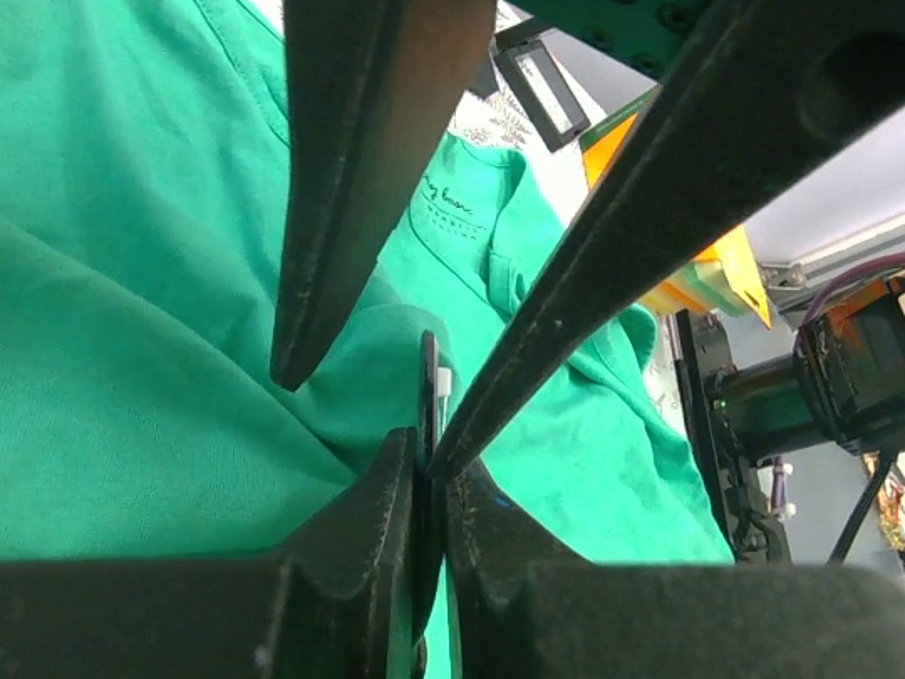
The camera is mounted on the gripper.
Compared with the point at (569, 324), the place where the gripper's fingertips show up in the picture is lower.
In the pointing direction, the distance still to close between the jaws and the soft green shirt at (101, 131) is 8.2 centimetres.
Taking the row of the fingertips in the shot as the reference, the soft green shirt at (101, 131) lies above it.
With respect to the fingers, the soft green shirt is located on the left.
